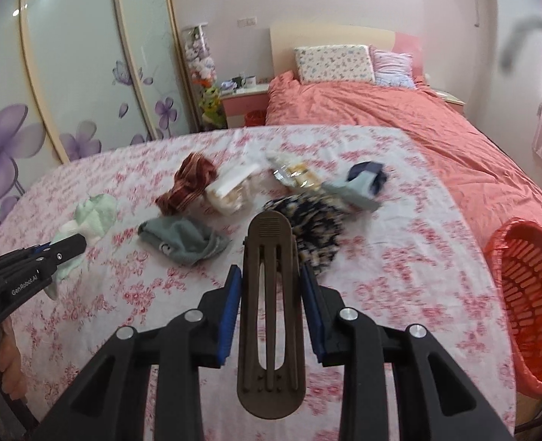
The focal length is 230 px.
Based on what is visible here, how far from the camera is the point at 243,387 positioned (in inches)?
3.24

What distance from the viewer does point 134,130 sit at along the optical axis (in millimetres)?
1314

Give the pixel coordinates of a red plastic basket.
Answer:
[534,302]

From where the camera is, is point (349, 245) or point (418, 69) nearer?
point (349, 245)

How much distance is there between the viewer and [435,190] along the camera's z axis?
0.264 meters

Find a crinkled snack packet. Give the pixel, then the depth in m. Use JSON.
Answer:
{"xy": [296, 175], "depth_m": 0.279}

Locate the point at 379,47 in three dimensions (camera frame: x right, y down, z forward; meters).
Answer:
(1.006, -1.592, 1.540)

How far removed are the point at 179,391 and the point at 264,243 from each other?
0.087 m

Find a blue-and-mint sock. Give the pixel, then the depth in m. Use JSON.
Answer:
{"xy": [364, 185], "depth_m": 0.219}

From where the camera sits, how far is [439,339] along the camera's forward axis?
0.138 meters

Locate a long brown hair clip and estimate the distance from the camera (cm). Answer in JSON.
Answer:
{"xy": [271, 310], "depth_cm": 10.5}

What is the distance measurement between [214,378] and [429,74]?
2887 millimetres

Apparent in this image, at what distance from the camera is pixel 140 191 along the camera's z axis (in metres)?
0.332

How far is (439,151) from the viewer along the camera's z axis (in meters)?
0.832

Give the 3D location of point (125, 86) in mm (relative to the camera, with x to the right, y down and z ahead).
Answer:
(-971, -881, 1134)

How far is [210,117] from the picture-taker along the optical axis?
2.071 metres

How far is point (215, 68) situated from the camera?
1.870 m

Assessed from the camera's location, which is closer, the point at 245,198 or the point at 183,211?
the point at 245,198

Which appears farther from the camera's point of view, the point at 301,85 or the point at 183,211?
the point at 301,85

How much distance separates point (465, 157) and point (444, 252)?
98.4 cm

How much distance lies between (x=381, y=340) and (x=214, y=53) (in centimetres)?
243.1

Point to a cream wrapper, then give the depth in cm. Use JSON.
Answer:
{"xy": [232, 188], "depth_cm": 21.5}
